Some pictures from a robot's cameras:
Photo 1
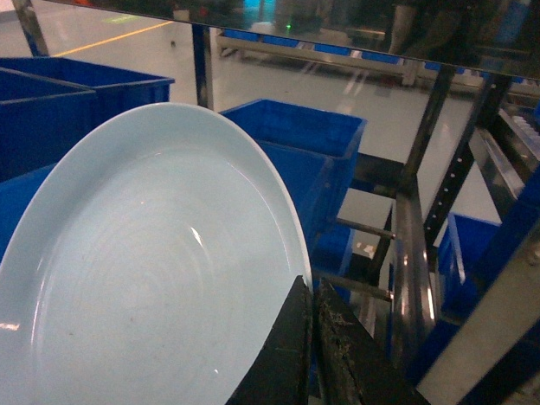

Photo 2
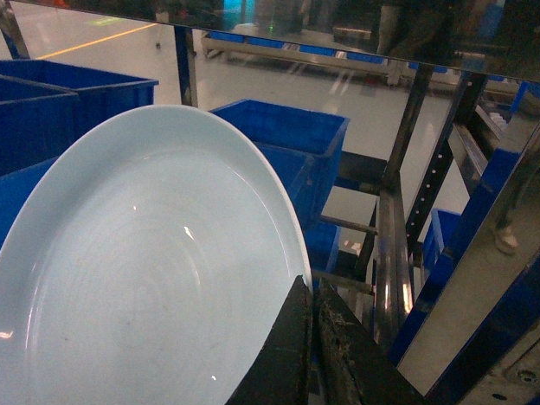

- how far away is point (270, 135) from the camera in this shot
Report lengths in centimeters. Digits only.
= 108.9
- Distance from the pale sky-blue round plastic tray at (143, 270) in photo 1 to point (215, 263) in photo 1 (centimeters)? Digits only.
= 4.1
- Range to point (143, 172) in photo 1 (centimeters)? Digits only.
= 16.7
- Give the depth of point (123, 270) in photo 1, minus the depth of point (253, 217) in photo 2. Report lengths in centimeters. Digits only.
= 3.3
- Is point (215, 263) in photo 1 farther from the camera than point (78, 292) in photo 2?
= nope
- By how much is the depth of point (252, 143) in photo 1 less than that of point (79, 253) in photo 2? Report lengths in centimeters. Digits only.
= 5.3
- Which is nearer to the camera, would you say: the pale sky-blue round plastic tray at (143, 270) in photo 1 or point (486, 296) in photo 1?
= pale sky-blue round plastic tray at (143, 270) in photo 1
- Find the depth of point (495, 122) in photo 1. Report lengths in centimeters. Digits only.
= 81.1
